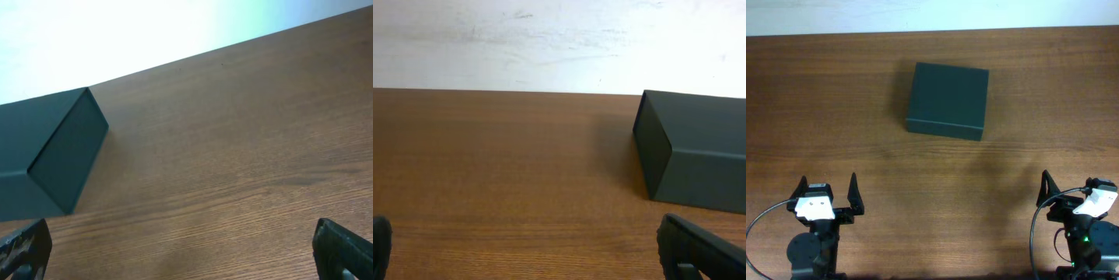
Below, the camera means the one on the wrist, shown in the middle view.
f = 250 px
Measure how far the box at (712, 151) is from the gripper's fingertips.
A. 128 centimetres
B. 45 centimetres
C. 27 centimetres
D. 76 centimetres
C.
